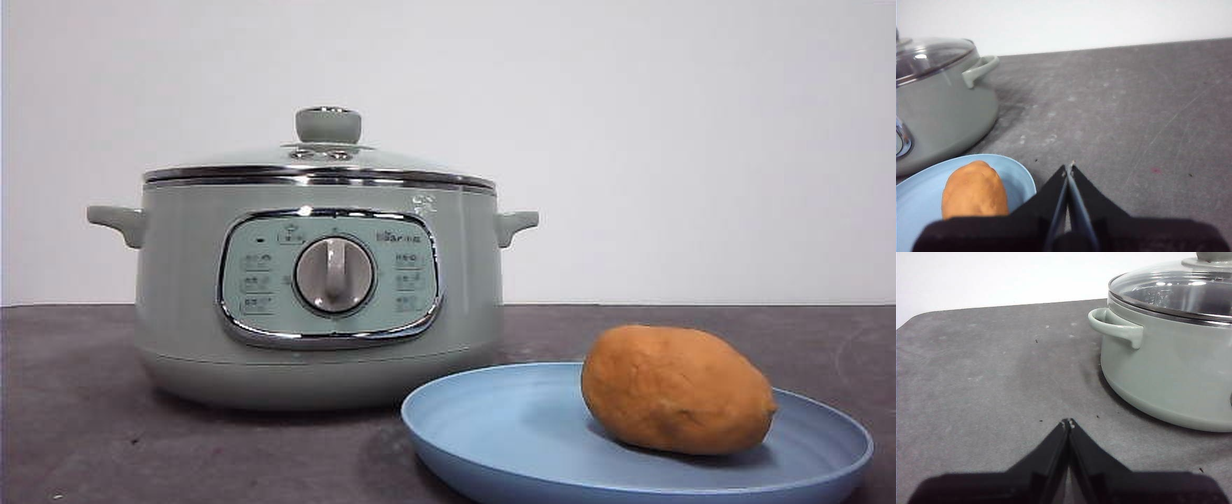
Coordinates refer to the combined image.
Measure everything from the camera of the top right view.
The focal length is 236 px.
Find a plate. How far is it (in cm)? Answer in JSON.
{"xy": [1014, 176], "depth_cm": 29.6}
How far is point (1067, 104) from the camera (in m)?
0.460
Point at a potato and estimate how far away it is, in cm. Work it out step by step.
Pixel: (973, 190)
Edge pixels: (943, 191), (1003, 187)
Size in the image = √((1003 - 943)² + (191 - 187)²) = 60 px
True size ≈ 5.8 cm
Distance = focal length × true size / size in the image = 236 × 5.8 / 60 = 22.8 cm
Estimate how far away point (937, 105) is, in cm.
30.7
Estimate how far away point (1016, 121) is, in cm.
43.3
